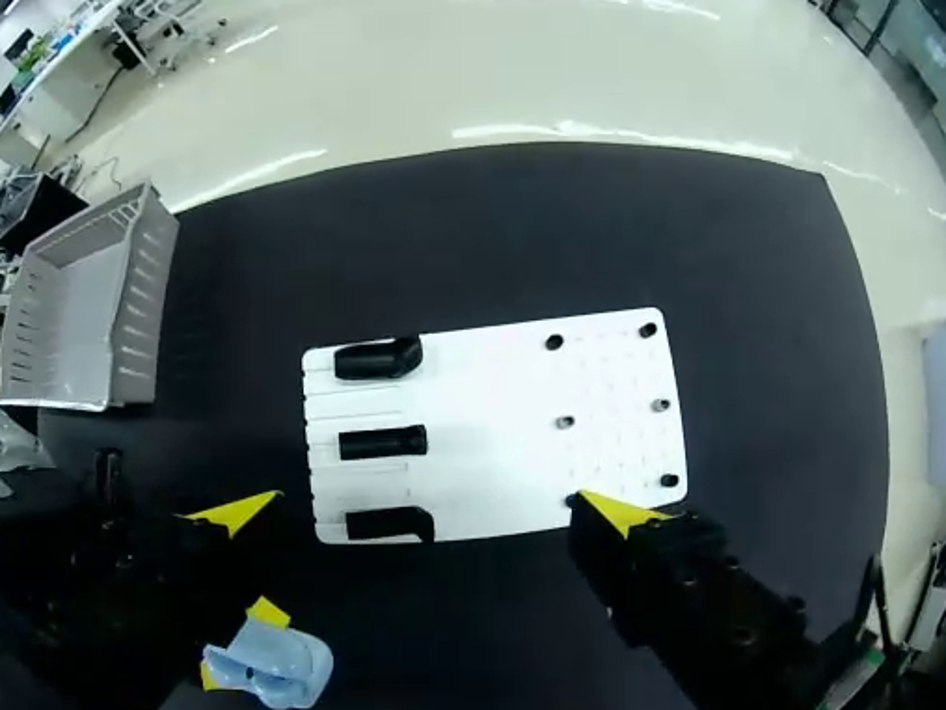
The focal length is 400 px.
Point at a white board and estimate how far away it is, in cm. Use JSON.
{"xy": [520, 401], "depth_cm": 28.6}
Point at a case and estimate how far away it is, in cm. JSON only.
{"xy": [269, 669], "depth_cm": 8.7}
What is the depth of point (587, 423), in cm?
27.8
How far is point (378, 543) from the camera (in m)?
0.278
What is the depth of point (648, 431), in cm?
27.1
